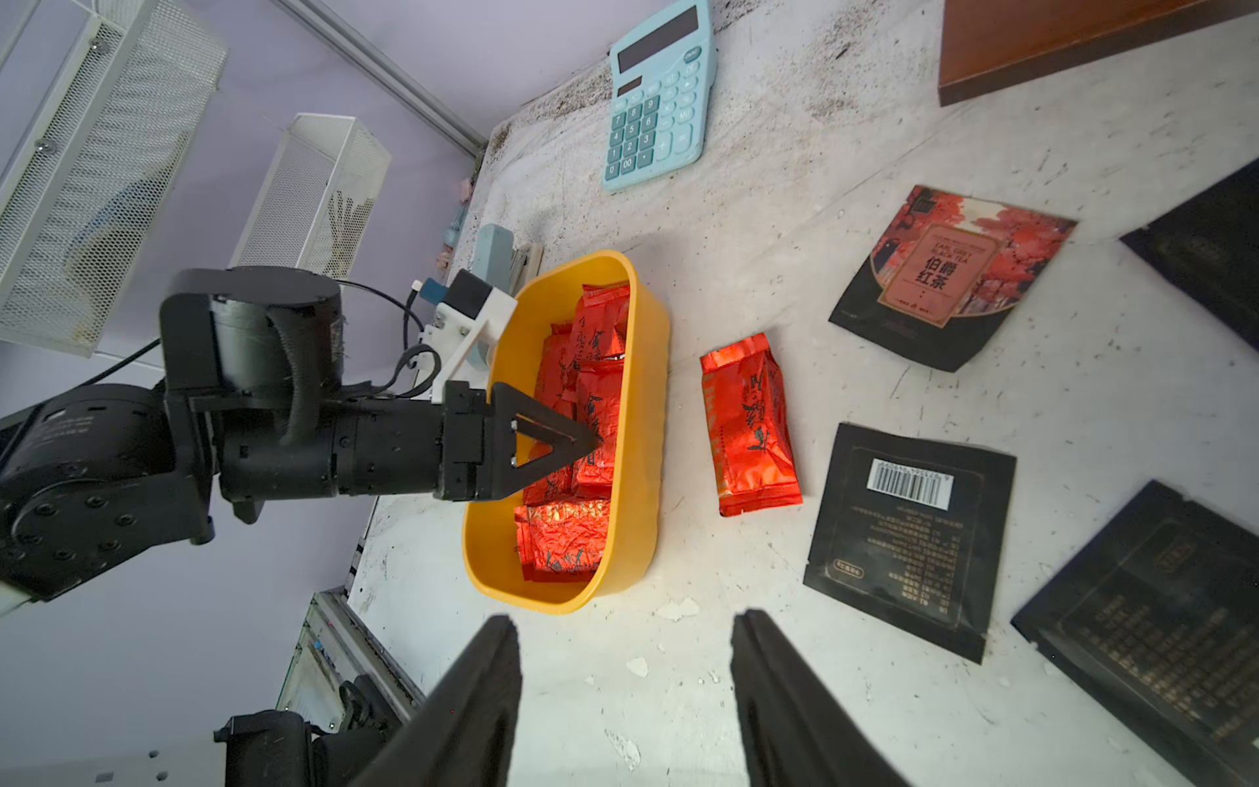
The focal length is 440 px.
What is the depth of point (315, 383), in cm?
22.1
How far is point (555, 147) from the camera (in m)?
0.58
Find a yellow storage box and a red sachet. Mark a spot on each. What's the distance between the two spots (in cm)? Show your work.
Yellow storage box: at (646, 408), depth ≈ 30.3 cm
Red sachet: at (748, 422), depth ≈ 28.1 cm
Difference in the image plane ≈ 6.4 cm
Depth difference = 30.3 − 28.1 = 2.2 cm
Total distance = √(difference in the image plane² + depth difference²) = √(6.4² + 2.2²) = 6.8 cm
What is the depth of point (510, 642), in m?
0.09
